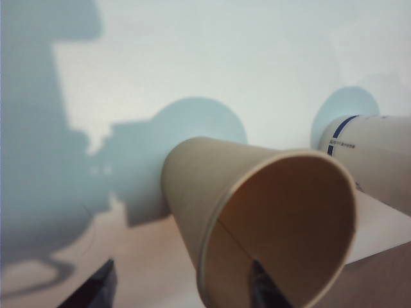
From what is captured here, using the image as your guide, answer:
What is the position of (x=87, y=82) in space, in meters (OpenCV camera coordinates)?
(-0.066, -0.038, 0.156)

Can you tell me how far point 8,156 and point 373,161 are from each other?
8.30 inches

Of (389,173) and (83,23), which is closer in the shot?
(83,23)

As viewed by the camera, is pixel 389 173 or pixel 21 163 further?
pixel 389 173

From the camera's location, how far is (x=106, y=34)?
15.4 centimetres

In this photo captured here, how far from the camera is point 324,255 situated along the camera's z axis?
0.450ft

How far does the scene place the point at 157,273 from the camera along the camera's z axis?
0.663 feet

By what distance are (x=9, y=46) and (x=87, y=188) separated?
0.267ft

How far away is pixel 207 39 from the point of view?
17.7 cm

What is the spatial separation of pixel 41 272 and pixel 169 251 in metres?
0.08

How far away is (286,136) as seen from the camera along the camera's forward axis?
0.22 m

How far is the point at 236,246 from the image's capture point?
16.6 centimetres

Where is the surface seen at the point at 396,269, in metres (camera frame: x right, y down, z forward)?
(0.209, 0.129, 0.329)

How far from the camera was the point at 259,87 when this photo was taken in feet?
0.66

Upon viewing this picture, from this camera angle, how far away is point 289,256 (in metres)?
0.15

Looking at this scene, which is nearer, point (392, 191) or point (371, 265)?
point (392, 191)

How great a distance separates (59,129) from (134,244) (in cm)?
8.5
